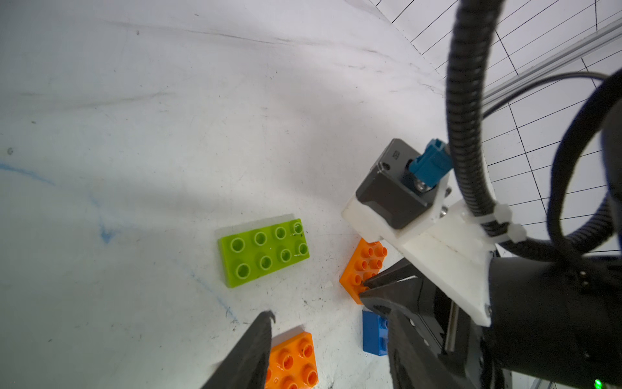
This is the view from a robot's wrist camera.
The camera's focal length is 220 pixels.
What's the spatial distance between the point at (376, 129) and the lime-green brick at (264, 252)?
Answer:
About 9.4 inches
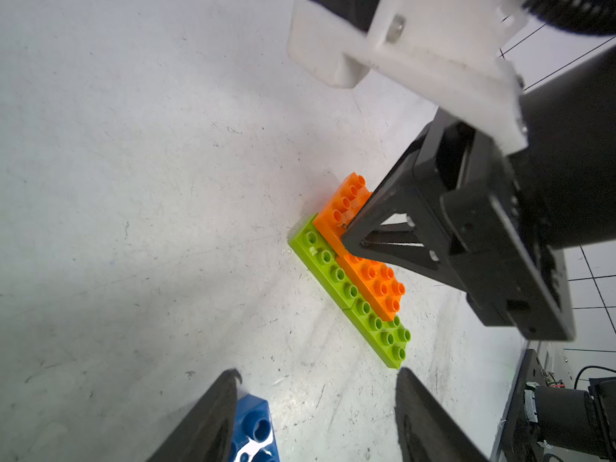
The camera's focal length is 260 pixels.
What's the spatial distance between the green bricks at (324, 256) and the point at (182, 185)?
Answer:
About 3.8 inches
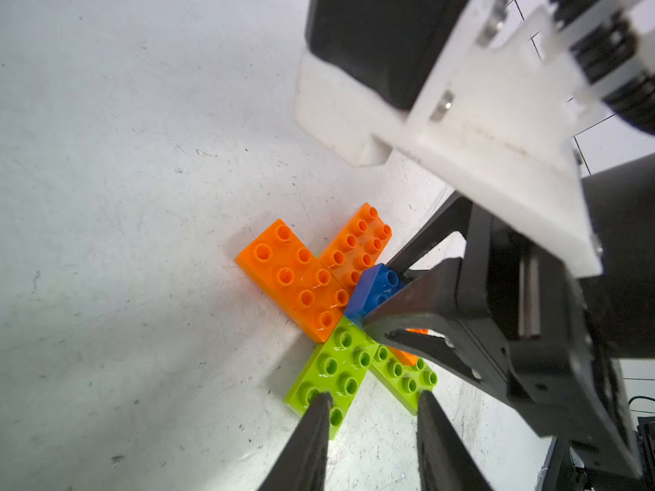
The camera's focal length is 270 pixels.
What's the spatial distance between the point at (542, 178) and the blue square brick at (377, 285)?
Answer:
About 3.8 inches
